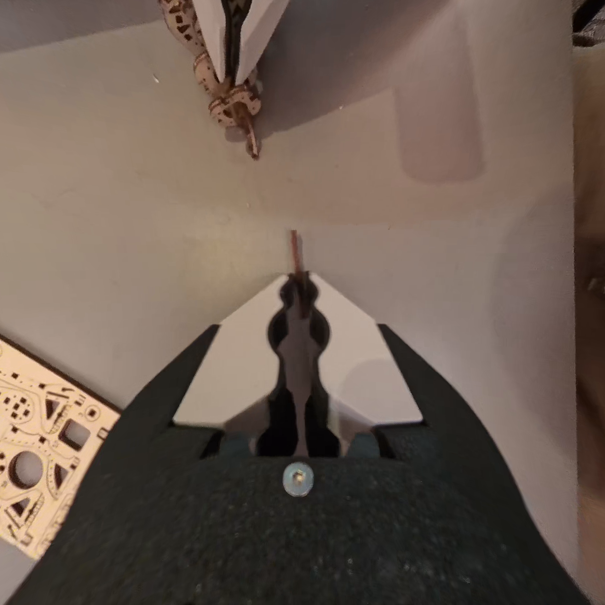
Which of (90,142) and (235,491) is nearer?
(235,491)

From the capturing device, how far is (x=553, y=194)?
6.03 inches

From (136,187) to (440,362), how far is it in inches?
8.54

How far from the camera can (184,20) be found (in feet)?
0.449

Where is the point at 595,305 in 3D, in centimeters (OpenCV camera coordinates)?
(17.6, 0.2, 15.3)

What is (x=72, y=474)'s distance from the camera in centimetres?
14.4

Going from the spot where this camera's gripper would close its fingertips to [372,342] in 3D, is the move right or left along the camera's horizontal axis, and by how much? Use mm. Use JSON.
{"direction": "right", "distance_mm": 24}

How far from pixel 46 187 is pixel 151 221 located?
74 mm

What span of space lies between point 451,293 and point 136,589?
0.167 meters

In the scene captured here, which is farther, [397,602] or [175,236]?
[175,236]

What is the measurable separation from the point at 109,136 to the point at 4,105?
0.254ft

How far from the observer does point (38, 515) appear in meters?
0.144

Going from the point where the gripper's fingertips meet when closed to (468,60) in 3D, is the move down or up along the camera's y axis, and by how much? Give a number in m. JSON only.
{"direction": "up", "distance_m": 0.140}

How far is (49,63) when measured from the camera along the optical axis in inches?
6.76

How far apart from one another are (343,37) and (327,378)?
217 mm

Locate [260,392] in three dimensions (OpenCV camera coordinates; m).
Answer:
(-0.012, 0.025, 0.071)

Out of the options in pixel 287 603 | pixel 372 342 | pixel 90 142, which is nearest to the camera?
pixel 287 603

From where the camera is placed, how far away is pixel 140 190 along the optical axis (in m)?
0.162

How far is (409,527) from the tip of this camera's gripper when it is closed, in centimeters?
12.3

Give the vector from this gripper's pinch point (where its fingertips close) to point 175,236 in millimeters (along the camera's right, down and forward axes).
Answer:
(-80, -27, 7)

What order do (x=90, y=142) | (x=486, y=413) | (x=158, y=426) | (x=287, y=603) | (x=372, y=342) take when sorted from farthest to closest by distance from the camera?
(x=90, y=142) > (x=486, y=413) > (x=372, y=342) > (x=158, y=426) > (x=287, y=603)

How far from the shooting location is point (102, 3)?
0.174m

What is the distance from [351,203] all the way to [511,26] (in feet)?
0.510

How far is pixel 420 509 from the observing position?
4.6cm

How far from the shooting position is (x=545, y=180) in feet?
0.505

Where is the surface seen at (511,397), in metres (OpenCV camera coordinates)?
(0.119, 0.054, 0.144)

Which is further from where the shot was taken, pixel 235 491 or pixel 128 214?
pixel 128 214
